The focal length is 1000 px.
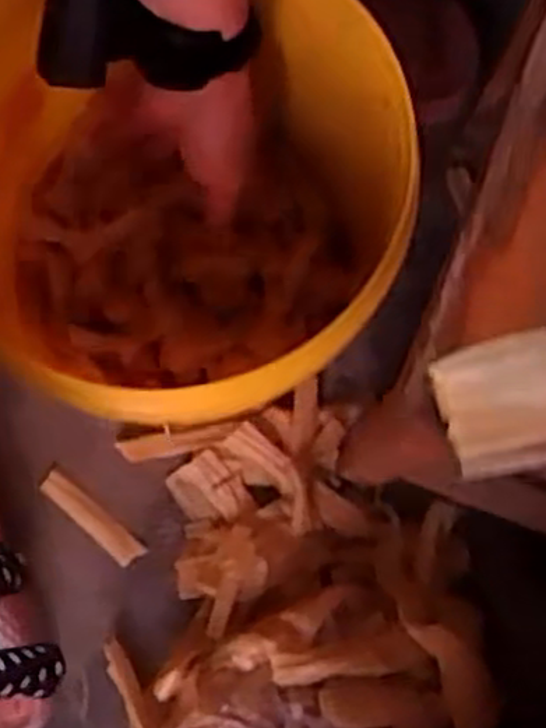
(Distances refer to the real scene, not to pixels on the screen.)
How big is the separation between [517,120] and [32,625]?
1.656 ft

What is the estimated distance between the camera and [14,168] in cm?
63.5

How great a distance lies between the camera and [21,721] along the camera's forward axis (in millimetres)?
642

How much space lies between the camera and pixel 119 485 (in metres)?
0.70

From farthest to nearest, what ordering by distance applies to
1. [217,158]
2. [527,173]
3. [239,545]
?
[239,545] → [217,158] → [527,173]

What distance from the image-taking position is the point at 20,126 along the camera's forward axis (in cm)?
61.5

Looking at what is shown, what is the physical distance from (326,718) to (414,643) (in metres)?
0.07

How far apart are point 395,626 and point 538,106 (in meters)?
0.42

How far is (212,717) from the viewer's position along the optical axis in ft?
2.00

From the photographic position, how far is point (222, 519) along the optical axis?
27.17 inches

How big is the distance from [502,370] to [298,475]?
0.41 meters

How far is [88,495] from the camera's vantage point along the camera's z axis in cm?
69.7

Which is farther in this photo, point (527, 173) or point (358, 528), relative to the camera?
point (358, 528)

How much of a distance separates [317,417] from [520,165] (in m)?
0.42

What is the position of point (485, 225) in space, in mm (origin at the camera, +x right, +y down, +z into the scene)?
(62, -41, 301)

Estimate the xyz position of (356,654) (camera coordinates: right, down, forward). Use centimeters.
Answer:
(5.3, 18.4, 64.0)

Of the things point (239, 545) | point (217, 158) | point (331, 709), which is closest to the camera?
point (217, 158)

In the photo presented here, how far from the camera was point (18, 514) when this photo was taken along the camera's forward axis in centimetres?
69.5

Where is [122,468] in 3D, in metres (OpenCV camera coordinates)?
(-0.107, 0.074, 0.703)

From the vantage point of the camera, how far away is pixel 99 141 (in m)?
0.66

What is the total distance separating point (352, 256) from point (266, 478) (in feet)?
0.55

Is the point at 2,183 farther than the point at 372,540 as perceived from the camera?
No

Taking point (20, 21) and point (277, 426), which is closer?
point (20, 21)
